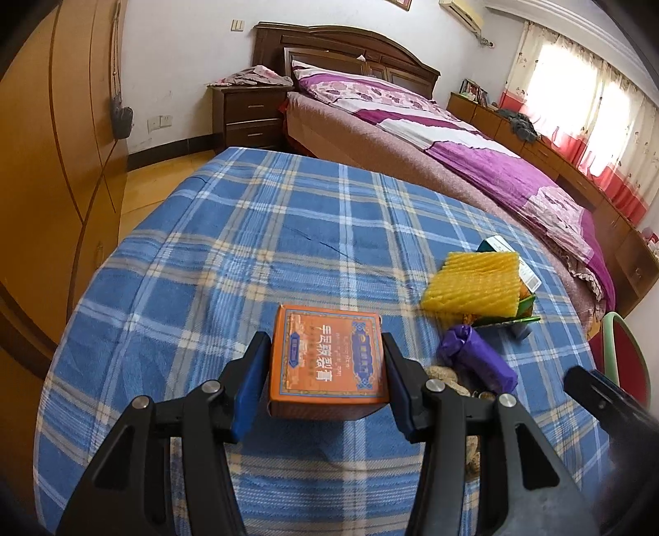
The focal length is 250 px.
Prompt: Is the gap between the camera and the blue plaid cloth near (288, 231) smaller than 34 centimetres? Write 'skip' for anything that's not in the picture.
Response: yes

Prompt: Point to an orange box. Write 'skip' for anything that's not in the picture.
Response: (330, 357)

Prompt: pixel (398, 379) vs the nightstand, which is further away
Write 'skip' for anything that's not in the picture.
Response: the nightstand

